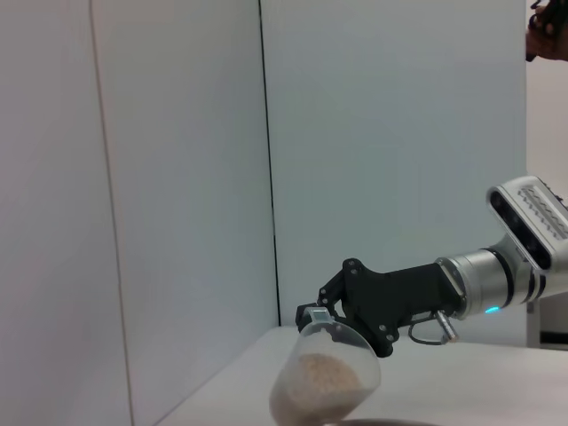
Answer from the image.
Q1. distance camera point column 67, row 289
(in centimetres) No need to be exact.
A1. Around 51 centimetres.

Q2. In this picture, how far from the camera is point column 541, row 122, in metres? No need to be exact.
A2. 2.33 metres or so.

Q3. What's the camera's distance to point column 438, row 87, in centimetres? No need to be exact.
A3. Around 80 centimetres.

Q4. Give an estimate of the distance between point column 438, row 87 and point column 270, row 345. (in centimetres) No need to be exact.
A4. I'd say 47 centimetres.

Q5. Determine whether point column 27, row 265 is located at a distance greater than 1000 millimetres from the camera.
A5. no

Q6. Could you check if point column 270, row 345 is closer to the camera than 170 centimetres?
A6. yes

